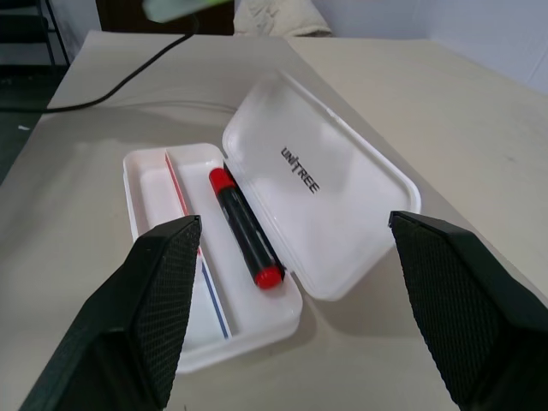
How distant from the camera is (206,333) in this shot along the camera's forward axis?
19.4 centimetres

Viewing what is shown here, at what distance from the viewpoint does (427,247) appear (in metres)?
0.081

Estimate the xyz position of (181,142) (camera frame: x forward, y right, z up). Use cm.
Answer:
(35.0, -9.1, 6.4)

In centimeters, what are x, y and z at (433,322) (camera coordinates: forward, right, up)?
(7.6, 3.7, -2.7)

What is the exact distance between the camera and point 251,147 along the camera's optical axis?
28.8 cm

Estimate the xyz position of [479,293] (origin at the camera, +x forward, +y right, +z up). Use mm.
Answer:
(63, 39, -17)

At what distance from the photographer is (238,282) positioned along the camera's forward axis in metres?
0.223

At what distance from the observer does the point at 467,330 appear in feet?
0.215

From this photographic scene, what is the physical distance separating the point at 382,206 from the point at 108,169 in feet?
0.789

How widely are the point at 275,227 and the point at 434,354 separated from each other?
0.171 m

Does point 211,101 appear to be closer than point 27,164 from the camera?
No

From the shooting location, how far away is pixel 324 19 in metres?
1.096

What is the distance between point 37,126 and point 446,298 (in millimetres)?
405

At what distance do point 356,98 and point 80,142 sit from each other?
13.99 inches

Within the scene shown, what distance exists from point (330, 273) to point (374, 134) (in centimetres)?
25.4

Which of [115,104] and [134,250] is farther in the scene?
[115,104]

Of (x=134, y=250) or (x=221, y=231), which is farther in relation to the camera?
(x=221, y=231)

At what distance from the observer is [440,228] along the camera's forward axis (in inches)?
3.20

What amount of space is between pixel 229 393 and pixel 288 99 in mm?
204

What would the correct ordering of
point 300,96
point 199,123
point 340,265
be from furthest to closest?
point 199,123 → point 300,96 → point 340,265

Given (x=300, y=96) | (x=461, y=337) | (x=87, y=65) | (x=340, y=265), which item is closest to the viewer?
(x=461, y=337)

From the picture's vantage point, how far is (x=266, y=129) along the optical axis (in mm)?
277

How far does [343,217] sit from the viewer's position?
20.0 cm
